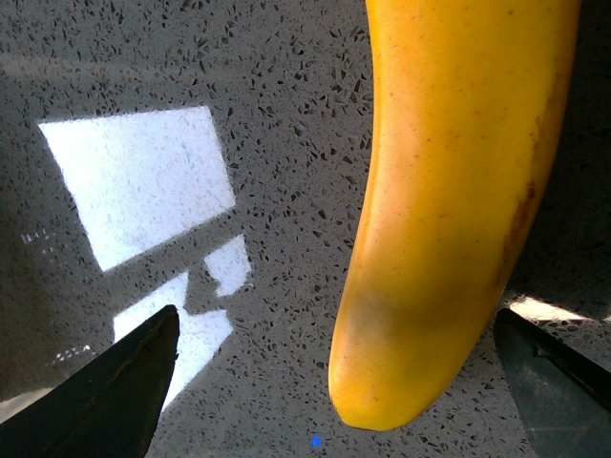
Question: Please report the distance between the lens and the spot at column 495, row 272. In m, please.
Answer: 0.081 m.

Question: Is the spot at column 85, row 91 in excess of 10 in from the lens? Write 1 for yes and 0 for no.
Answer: 0

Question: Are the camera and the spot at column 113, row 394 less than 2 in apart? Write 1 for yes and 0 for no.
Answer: 0

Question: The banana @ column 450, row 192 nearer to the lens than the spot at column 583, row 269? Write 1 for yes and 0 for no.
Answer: 1

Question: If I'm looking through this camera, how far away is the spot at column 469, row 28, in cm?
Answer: 6.4 cm.

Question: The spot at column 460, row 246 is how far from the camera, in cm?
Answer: 7.8 cm.

